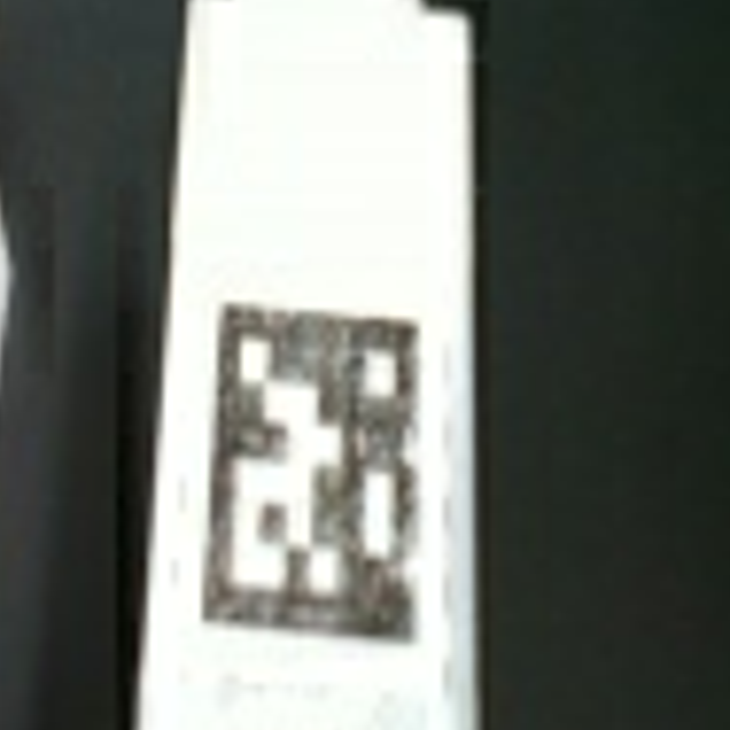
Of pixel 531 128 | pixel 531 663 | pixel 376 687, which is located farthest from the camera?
pixel 531 128

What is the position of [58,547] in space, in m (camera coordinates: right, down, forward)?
(-0.036, 0.012, 0.143)

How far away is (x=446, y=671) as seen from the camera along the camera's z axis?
10.3 centimetres

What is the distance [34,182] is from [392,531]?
0.240 feet

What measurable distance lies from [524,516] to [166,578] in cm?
5.7

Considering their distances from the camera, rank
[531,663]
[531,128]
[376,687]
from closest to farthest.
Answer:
[376,687]
[531,663]
[531,128]

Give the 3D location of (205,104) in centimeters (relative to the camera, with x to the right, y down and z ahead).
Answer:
(-1.6, -1.4, 12.0)

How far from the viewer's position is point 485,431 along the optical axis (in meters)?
0.151

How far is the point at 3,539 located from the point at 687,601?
81 millimetres

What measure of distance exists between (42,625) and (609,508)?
0.068m

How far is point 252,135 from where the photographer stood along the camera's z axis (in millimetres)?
119

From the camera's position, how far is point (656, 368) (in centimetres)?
15.5

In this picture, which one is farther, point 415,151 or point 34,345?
point 34,345

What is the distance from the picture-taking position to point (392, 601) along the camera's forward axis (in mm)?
104

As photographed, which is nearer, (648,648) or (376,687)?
(376,687)

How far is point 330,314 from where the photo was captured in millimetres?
113

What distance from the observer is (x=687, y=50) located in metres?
0.170

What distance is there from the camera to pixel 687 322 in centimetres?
15.7

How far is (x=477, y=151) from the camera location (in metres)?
0.163

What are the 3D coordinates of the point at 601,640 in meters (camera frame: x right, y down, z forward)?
(0.027, 0.018, 0.143)

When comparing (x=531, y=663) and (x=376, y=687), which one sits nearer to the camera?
(x=376, y=687)
